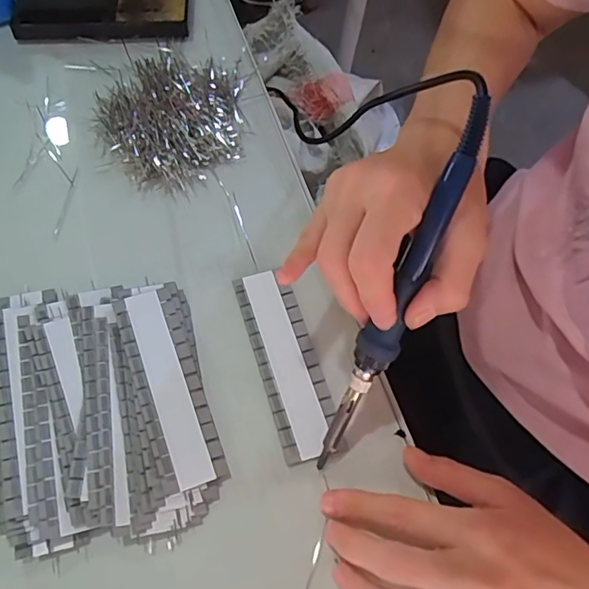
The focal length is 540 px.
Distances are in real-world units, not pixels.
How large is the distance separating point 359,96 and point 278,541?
89.2 centimetres

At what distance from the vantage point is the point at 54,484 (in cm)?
30.0

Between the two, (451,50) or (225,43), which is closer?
(451,50)

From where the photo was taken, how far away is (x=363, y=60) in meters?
1.679

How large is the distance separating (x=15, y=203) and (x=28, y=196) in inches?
0.43

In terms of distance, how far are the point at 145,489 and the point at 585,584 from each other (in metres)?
0.227

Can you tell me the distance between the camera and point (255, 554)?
0.314m

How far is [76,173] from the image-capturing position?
1.330 feet

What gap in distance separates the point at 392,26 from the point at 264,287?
5.185 ft

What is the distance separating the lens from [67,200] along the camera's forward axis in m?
0.400

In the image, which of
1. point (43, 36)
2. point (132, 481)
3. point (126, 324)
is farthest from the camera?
point (43, 36)

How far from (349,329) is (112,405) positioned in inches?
6.25

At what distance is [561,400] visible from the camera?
40.6cm

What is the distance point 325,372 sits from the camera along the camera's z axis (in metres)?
0.356

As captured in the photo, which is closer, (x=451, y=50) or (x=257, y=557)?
(x=257, y=557)

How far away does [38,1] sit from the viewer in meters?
0.453

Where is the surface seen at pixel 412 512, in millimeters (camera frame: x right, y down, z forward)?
(61, 114, 306)

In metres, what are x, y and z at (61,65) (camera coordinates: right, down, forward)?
(-0.206, -0.203, 0.449)

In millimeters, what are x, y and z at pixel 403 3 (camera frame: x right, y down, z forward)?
(336, -901, 1668)

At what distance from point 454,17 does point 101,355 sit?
13.95 inches

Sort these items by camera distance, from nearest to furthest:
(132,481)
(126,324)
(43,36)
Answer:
(132,481) < (126,324) < (43,36)

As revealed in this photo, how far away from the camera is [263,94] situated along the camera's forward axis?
18.09 inches
